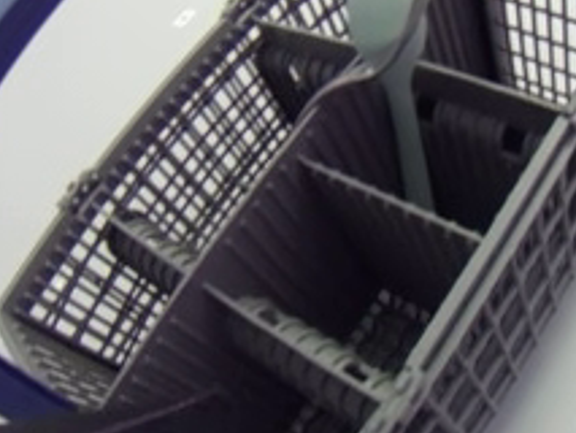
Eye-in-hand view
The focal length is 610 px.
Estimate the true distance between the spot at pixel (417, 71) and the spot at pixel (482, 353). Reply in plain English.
Estimated: 9.8 cm.
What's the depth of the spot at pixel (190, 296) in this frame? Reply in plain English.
About 18.5 cm from the camera.
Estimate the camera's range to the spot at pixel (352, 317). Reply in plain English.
It's about 26.0 cm away.
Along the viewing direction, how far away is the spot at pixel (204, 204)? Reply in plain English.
Its depth is about 27.6 cm.
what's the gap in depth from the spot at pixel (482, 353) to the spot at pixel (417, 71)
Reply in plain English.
The spot at pixel (417, 71) is 3.6 cm farther back.
